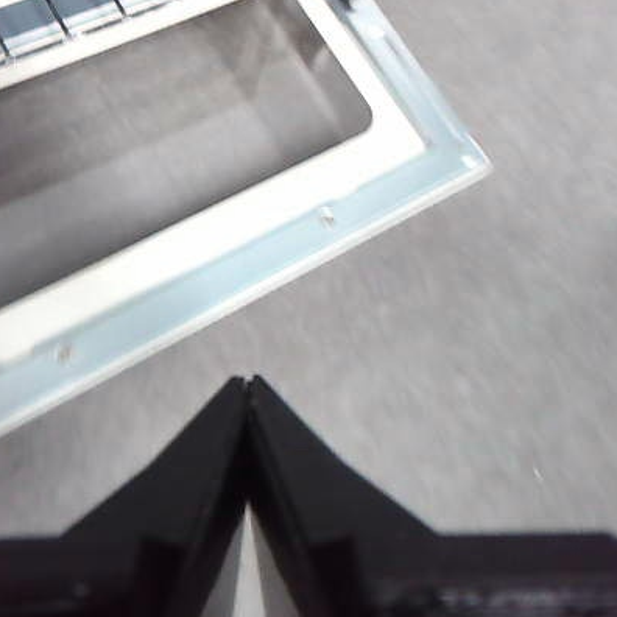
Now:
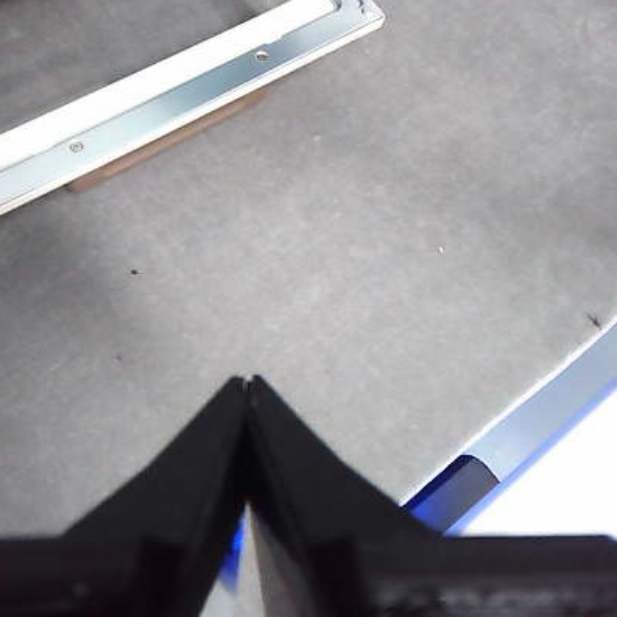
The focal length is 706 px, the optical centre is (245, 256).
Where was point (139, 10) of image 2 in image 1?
[159, 115]
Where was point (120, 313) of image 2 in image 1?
hidden
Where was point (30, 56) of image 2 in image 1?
[10, 179]
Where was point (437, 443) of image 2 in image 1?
out of view
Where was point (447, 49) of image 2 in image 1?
[550, 185]
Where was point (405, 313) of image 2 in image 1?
hidden
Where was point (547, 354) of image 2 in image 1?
out of view
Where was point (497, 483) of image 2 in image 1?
out of view
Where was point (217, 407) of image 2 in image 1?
on the gripper
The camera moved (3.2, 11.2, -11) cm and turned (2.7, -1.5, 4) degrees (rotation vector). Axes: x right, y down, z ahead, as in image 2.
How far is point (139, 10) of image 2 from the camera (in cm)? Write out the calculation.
In image 1: (159, 115)
Lens distortion: small
Corrected for the turn = (159, 115) rotated by (-2.7, 1.5, -4) degrees = (170, 155)
Shift in y = 155 - 10 = 145 px
Pixels from centre = 155 - 256 = -101 px
Depth = (focal length * move down - pixels from centre * move ahead) / shift = (706 * 11.2 - (-101) * (-11)) / 145 = (7907.2 - 1111) / 145 = 6796.2 / 145 = 46.9 cm
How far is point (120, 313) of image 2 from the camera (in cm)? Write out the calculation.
In image 1: hidden, so can't triangulate
Depth: about 38.8 cm
